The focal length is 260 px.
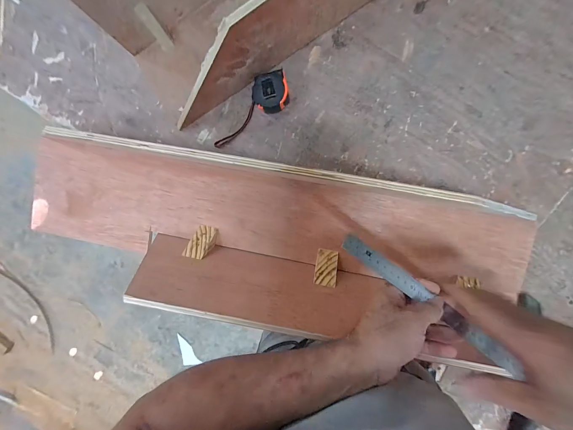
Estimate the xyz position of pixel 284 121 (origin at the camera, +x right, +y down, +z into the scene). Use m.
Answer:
(-0.004, -0.181, 0.511)

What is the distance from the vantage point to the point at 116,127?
0.545 meters

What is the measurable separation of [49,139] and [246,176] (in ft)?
1.312

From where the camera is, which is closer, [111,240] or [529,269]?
[529,269]

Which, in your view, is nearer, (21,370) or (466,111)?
(466,111)

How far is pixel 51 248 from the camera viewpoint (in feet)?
4.429

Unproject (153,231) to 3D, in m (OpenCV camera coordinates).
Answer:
(-0.271, 0.033, 0.541)

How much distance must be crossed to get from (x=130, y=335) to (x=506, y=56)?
1.755 m

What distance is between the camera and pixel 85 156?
53.2 centimetres

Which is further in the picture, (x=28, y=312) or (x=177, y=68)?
(x=28, y=312)

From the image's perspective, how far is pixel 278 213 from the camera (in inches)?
20.23

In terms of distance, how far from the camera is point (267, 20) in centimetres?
37.7

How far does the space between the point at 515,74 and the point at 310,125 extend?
1.166ft

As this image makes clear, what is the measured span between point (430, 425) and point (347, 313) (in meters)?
0.160

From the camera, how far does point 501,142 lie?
0.465m

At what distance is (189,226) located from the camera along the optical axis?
0.528 metres

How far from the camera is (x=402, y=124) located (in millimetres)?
484

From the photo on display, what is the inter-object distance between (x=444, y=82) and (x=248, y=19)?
0.351 metres

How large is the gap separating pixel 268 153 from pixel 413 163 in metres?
0.272

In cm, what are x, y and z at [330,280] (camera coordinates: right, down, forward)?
(7.7, 11.5, 46.1)

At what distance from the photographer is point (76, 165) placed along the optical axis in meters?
0.536
